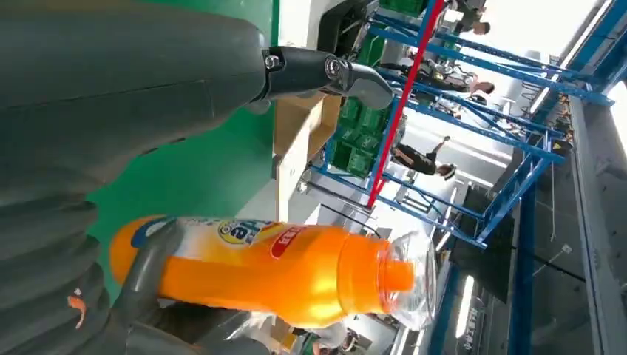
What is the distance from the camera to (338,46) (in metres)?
0.926

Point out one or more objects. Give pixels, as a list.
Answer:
- orange bottle (281, 270)

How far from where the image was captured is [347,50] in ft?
3.141

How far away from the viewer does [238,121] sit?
73.4 centimetres
